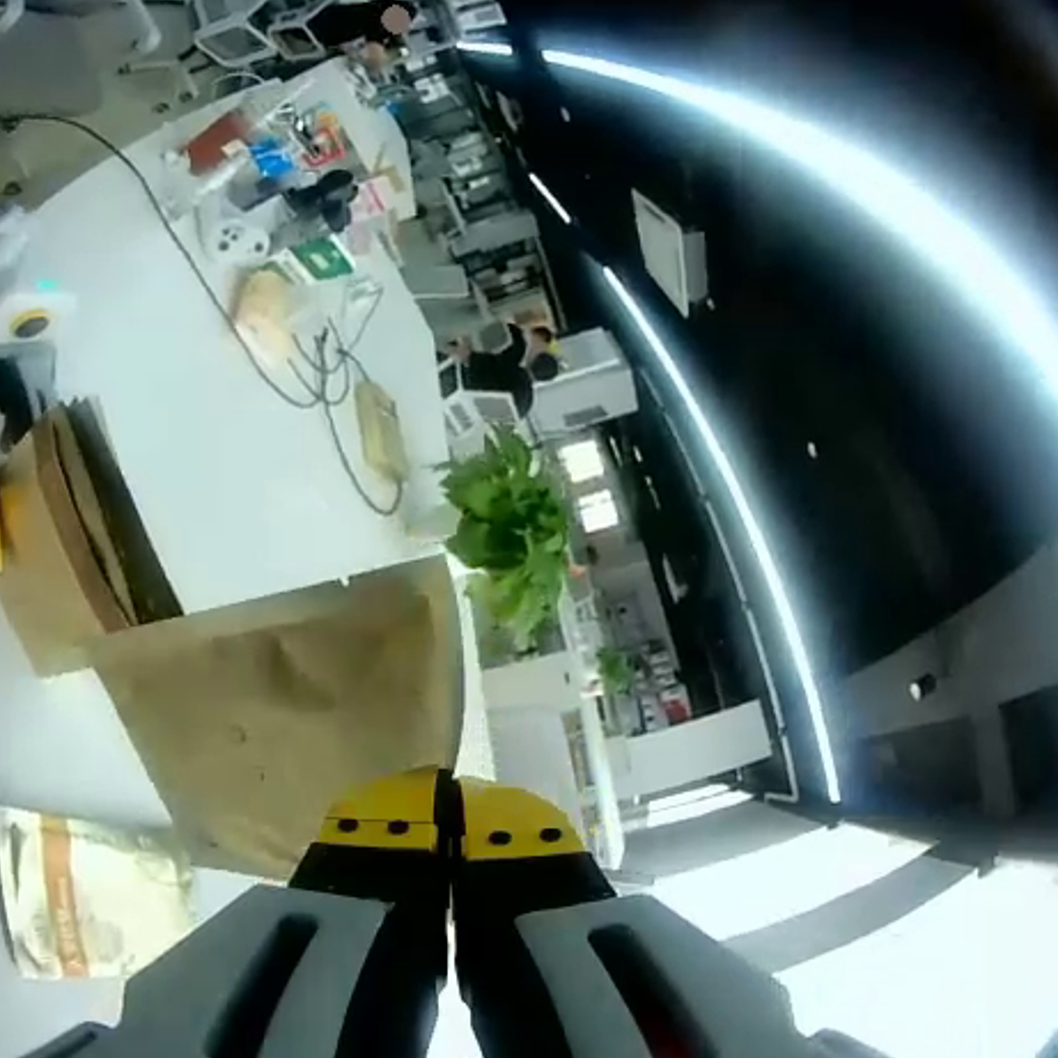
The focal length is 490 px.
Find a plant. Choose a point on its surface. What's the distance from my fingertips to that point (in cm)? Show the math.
Where the fingertips would meet: at (509, 739), depth ≈ 12.8 cm
Plant: at (510, 538), depth ≈ 83.2 cm
Ahead = object depth − fingertip depth = 83.2 − 12.8 = 70.4 cm
Right of the fingertips ≈ 6.0 cm
Down from the fingertips ≈ -5.8 cm
Straight-line distance = √(ahead² + right² + down²) = √(70.4² + 6.0² + (-5.8)²) = 70.9 cm
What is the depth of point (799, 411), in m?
2.718
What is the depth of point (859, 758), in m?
2.738
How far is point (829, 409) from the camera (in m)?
2.369
